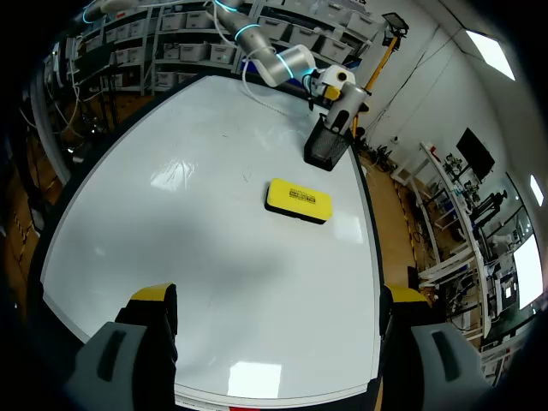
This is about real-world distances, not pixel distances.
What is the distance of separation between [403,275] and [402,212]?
87.8 centimetres

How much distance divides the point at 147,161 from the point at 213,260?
0.735ft

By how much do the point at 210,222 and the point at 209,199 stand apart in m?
0.039

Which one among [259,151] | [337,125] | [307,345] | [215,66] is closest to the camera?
[307,345]

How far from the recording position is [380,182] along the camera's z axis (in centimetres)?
206.0

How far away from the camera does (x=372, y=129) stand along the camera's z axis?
7.471 ft

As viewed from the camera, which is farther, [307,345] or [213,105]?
[213,105]

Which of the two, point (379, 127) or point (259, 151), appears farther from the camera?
point (379, 127)

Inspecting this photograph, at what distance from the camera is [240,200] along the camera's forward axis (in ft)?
0.915

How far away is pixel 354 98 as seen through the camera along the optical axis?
26.0cm

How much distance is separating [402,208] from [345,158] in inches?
81.23

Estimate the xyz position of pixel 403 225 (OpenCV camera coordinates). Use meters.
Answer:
(1.478, 0.189, 1.753)

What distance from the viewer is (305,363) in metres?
0.169

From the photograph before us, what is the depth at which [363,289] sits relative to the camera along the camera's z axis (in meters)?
0.257

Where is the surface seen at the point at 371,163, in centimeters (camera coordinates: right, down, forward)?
(132.5, -66.4, 227.7)

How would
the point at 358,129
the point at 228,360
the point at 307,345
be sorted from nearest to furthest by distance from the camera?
the point at 228,360 < the point at 307,345 < the point at 358,129

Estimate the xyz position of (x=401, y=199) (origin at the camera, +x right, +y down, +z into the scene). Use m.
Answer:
(1.678, -0.144, 2.055)

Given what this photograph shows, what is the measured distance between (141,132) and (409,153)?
3.449 m

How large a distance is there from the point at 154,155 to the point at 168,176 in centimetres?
7.0

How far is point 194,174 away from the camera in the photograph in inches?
10.96

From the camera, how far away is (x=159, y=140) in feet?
0.964

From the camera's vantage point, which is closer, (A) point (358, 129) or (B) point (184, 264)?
(B) point (184, 264)

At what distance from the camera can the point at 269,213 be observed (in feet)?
0.929
